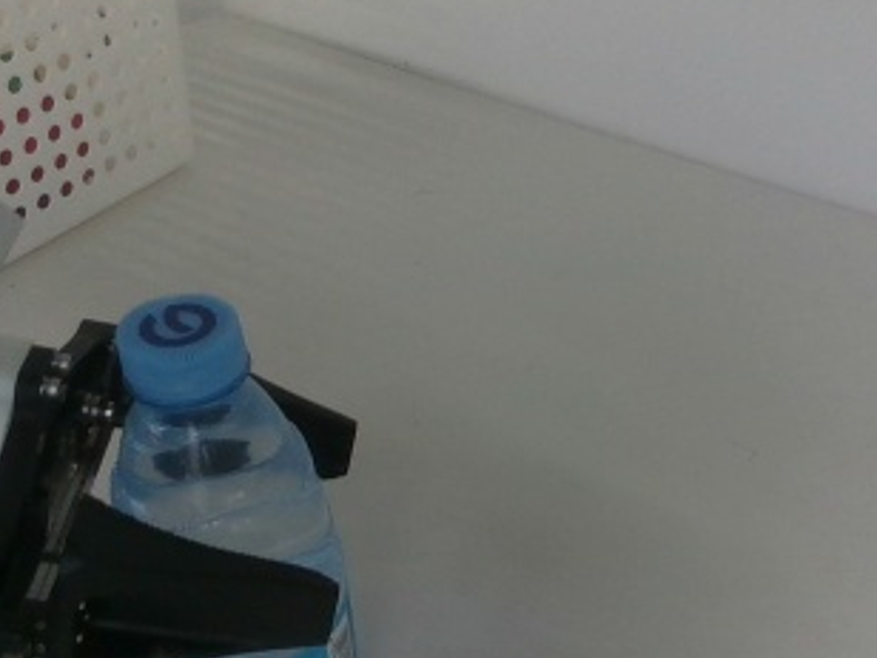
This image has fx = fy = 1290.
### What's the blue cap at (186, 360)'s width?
~1.2 inches.

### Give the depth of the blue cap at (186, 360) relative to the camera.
~12.3 inches.

